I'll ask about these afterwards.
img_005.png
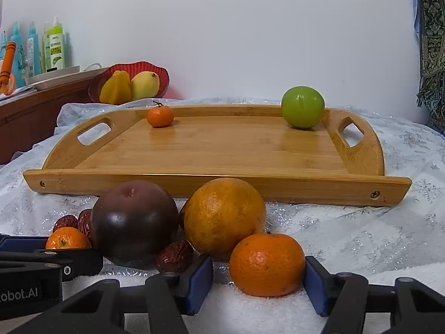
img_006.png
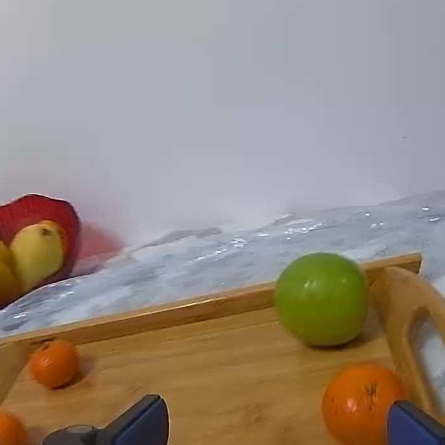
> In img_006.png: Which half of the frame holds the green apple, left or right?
Right.
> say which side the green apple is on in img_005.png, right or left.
Right.
